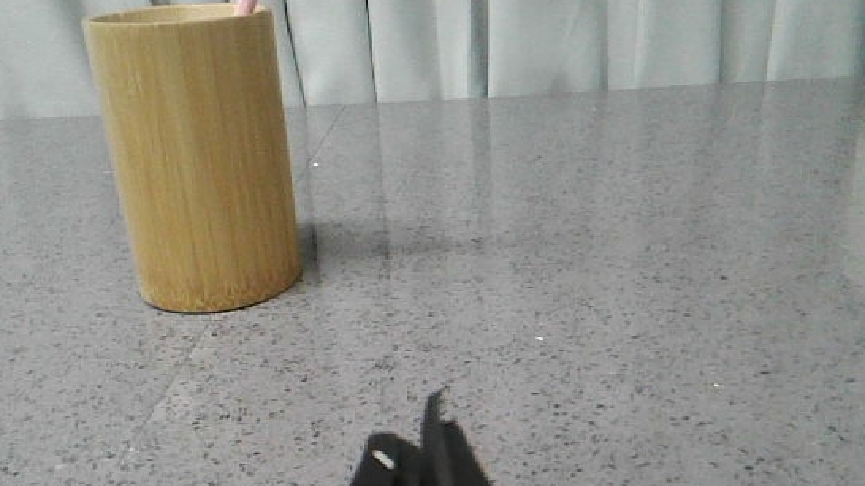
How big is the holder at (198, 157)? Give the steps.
True size ~ 15.1 cm
Edges: (175, 5), (216, 311)
Size in pixels = sqrt((216 - 175)**2 + (311 - 5)**2) = 309 px
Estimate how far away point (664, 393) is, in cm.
28.3
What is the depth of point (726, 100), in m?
0.675
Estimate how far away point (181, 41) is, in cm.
31.5
